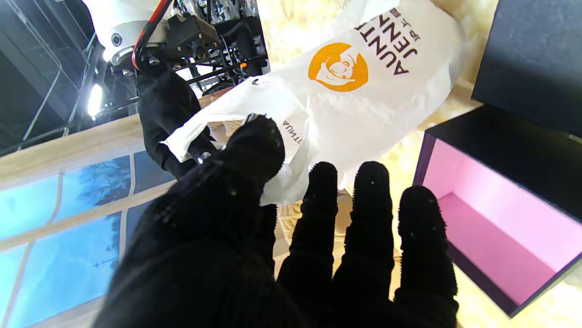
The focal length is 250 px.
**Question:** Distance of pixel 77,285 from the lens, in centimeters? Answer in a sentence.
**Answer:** The z-distance from the camera to pixel 77,285 is 50.9 cm.

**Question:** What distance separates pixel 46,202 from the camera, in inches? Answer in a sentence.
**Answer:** The distance from the camera to pixel 46,202 is 28.5 in.

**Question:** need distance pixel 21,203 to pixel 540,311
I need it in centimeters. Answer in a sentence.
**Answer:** Going straight from pixel 21,203 to pixel 540,311 covers 117.5 cm.

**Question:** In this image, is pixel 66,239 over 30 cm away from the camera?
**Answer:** yes

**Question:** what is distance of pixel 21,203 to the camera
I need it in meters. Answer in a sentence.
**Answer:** In camera coordinates, pixel 21,203 has a depth of 0.731 m.

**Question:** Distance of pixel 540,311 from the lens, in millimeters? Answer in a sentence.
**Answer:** The depth of pixel 540,311 is 263 mm.

